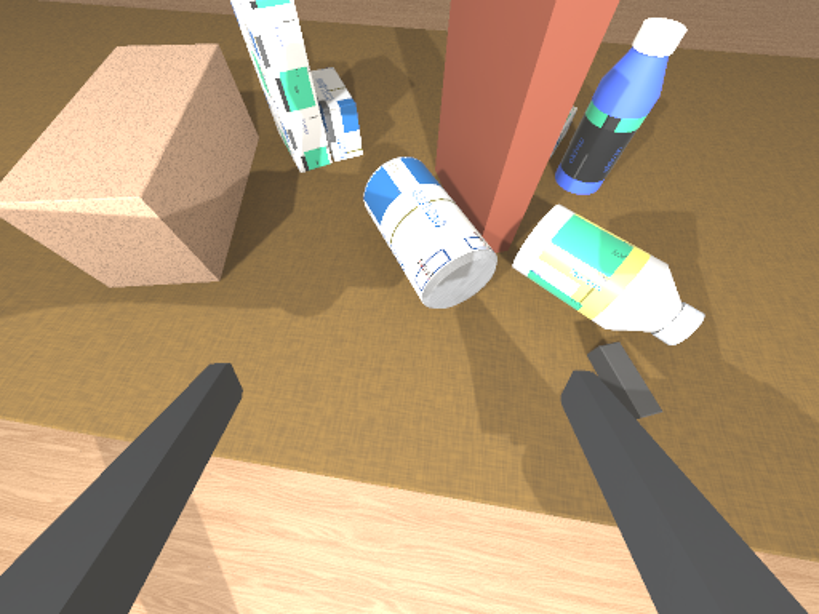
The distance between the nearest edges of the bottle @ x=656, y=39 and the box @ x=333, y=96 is 22cm.
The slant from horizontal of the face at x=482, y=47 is 90 deg.
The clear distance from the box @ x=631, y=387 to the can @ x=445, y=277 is 9cm.
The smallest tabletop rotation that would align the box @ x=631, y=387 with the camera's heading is 15 deg.
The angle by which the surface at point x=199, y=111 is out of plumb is 0 deg.
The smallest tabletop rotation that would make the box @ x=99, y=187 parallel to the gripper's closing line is 85 deg.
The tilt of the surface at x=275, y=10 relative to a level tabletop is 90 deg.
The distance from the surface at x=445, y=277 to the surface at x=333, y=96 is 25cm.
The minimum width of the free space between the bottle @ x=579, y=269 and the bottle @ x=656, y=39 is 9cm.
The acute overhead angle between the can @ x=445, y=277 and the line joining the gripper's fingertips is 63 deg.
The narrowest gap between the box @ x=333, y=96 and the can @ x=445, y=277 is 10cm.
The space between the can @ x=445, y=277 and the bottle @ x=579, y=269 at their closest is 2cm.
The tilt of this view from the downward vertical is 29 deg.
